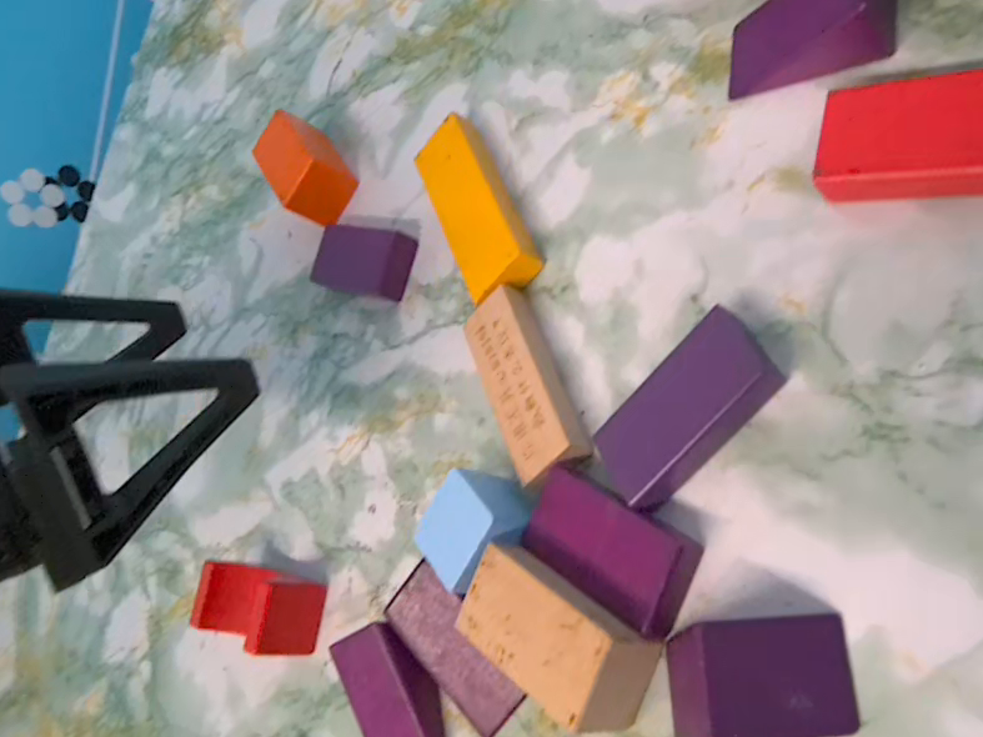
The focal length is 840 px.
The purple brick at pixel [715, 382]: how long?

About 6.1 centimetres.

The light-blue cube — depth?

About 27.8 centimetres.

distance camera the yellow bar at pixel [490, 241]

About 33.0 centimetres.

What would you say the width of the purple brick at pixel [715, 382] is?

About 3.0 centimetres.

